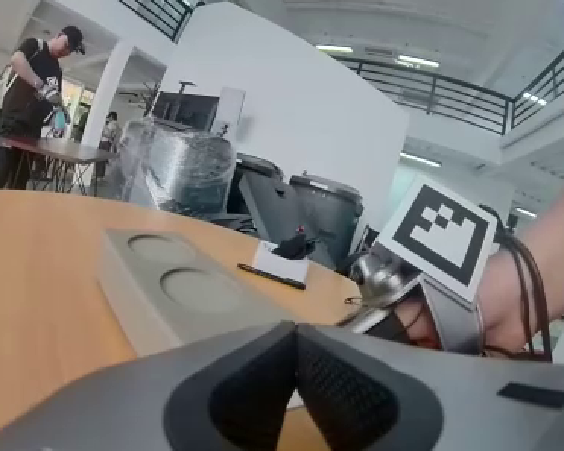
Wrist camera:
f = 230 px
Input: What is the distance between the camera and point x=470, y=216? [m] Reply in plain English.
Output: The camera's distance to point x=470, y=216 comes out to 0.133 m.
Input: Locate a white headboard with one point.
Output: The camera can't see the white headboard from here.
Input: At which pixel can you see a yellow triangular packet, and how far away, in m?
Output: This photo doesn't show any yellow triangular packet.
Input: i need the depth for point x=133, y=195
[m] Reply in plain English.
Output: Measured from the camera, point x=133, y=195 is 1.194 m away.
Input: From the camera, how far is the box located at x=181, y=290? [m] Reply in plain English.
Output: The box located at x=181, y=290 sits 0.209 m from the camera.
